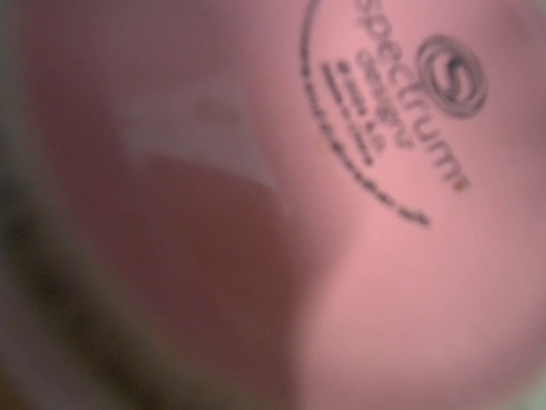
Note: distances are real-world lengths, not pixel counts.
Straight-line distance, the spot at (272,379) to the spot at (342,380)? 2.7 centimeters
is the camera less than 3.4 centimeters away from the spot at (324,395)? no
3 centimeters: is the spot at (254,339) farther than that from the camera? yes
